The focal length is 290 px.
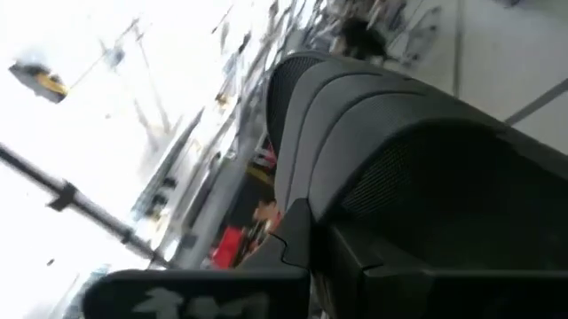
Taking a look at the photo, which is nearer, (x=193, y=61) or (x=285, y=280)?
(x=285, y=280)

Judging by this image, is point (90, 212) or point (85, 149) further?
point (85, 149)

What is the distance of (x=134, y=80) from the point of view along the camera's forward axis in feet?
10.233

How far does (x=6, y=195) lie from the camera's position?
7.357 ft

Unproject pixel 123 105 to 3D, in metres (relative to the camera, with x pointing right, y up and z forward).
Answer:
(-1.758, 0.626, 3.110)

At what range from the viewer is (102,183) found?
10.481 feet

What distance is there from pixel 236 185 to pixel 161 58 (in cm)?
201.5

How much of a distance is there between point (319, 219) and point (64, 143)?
319.4 cm

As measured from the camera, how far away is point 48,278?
115.55 inches

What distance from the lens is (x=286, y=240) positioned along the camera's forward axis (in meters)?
0.071

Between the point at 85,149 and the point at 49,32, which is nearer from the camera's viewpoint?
the point at 49,32

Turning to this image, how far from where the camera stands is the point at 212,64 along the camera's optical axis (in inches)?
160.08

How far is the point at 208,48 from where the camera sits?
394.8cm

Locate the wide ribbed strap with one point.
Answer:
(355, 98)

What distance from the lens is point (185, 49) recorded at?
12.016 feet

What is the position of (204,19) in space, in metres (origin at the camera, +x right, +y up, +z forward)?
(-1.059, 1.874, 3.753)

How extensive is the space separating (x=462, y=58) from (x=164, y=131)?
3.550 meters

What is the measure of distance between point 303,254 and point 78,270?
4.192 meters
